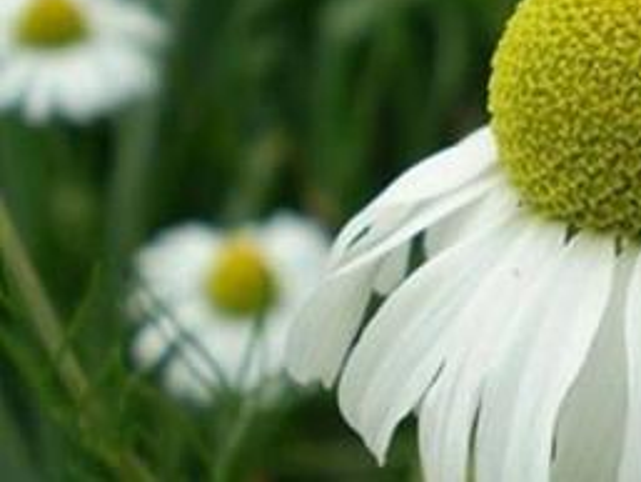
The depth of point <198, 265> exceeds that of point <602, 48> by 0.154 m.
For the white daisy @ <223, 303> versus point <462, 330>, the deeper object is the white daisy @ <223, 303>.
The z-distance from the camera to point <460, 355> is 0.252 m.
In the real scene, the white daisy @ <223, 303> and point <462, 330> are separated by 0.164 m, point to point.
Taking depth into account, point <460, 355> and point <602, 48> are 0.025 m apart.
